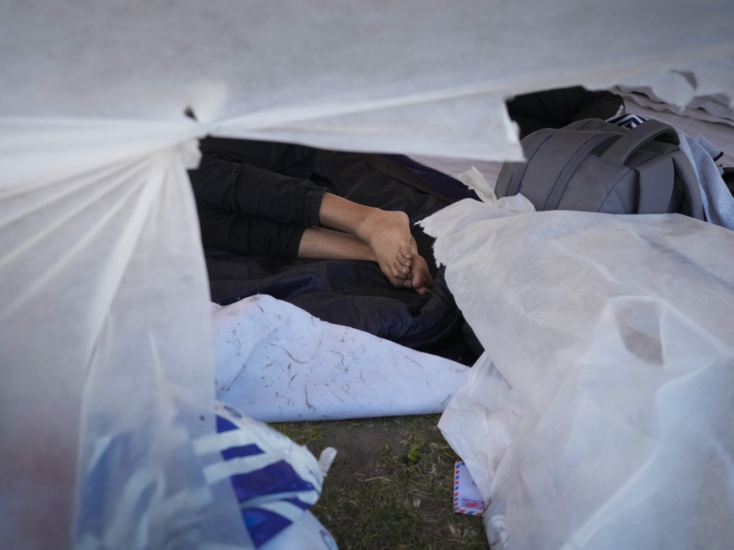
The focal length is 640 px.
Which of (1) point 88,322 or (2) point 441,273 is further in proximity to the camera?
(2) point 441,273

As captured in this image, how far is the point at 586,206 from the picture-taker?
1.24 metres

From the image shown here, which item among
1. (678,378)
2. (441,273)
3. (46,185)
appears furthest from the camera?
(441,273)

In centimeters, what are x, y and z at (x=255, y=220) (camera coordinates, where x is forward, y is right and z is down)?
(165, -29, -14)

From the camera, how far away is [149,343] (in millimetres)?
735

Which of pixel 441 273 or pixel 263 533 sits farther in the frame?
pixel 441 273

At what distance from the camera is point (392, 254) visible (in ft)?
5.01

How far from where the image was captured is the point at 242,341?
1259 millimetres

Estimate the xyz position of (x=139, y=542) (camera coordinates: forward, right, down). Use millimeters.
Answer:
(691, -249, 293)

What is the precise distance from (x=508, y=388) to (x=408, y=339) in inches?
10.4

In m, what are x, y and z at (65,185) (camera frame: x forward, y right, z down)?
(0.69, -0.33, -0.10)

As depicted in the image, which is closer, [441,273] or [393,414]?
[393,414]

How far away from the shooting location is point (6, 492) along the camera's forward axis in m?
0.71

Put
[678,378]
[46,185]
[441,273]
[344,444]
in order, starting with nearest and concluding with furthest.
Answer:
[46,185] → [678,378] → [344,444] → [441,273]

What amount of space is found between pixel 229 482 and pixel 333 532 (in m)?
0.39

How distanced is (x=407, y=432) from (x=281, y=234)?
2.10ft

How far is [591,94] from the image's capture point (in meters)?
2.14

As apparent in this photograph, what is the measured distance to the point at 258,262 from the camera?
163cm

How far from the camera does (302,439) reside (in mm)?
1224

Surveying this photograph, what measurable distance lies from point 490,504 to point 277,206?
2.89ft

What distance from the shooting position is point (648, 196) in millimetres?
1229

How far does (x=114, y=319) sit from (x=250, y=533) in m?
0.30

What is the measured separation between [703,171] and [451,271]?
61 centimetres
